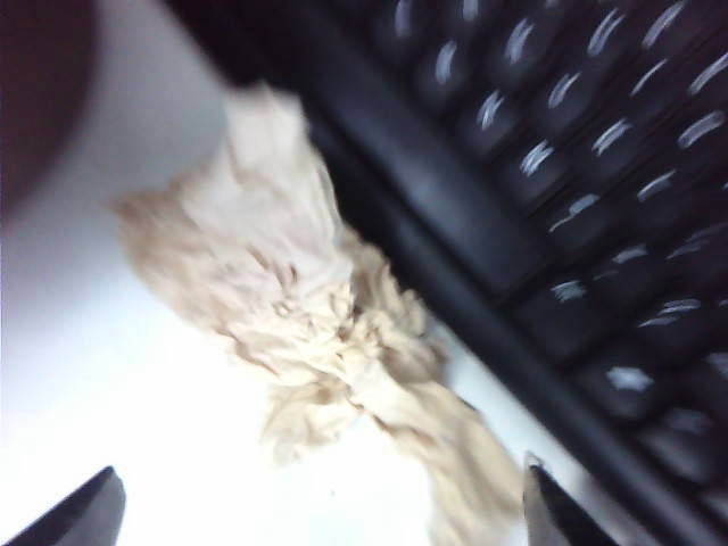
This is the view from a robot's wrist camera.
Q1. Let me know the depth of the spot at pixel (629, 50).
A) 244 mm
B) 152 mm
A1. B

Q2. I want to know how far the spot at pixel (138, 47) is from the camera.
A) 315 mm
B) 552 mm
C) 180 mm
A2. C

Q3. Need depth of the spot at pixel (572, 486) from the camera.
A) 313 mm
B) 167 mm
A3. B

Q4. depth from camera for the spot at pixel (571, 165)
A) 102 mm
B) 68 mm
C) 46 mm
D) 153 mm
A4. D

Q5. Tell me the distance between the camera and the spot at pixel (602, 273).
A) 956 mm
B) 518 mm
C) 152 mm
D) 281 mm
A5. C

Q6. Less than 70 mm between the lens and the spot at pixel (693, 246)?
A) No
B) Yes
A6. A

